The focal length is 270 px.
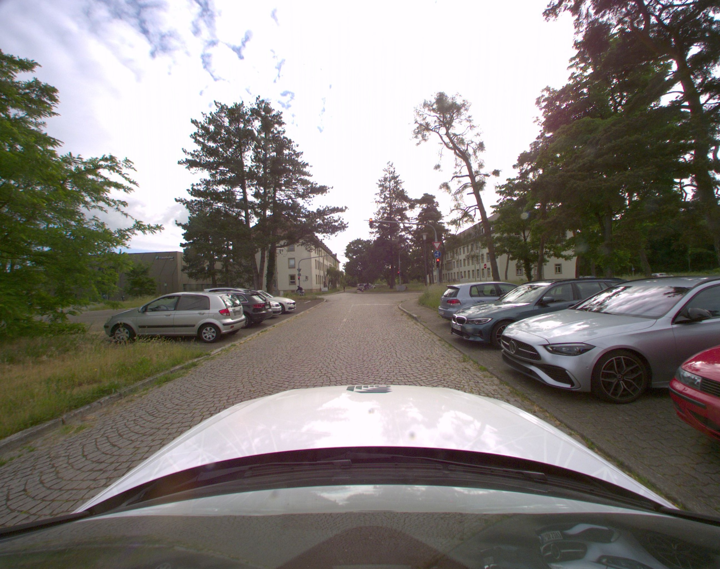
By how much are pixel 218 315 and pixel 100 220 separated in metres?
7.44

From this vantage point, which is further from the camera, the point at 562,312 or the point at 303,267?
the point at 303,267

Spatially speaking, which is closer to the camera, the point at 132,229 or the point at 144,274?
the point at 132,229

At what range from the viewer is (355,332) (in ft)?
28.1

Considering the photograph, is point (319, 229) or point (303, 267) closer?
point (319, 229)

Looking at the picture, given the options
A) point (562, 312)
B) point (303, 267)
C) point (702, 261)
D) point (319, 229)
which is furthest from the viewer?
point (702, 261)

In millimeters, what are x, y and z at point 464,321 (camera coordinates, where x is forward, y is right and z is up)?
(6378, 2365, -900)

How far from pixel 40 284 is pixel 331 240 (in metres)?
21.4

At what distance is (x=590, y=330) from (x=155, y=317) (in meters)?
10.1

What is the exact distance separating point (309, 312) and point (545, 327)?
14590 millimetres

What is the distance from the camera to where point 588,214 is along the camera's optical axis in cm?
2115

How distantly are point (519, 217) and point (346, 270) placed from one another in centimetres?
4116

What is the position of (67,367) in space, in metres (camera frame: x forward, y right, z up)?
(5.17, -5.70, -1.60)

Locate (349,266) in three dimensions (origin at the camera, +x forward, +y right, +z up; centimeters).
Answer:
(6590, -381, 384)

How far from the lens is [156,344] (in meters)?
5.91

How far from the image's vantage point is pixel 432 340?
739 centimetres

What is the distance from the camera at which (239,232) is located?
2315 cm

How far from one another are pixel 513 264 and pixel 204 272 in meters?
60.4

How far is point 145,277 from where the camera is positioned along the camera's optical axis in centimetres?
4509

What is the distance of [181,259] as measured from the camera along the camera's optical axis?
170ft

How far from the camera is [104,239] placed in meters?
7.02

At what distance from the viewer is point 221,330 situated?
26.5ft

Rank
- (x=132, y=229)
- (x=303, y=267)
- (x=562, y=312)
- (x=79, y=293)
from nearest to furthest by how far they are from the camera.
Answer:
(x=562, y=312) → (x=79, y=293) → (x=132, y=229) → (x=303, y=267)
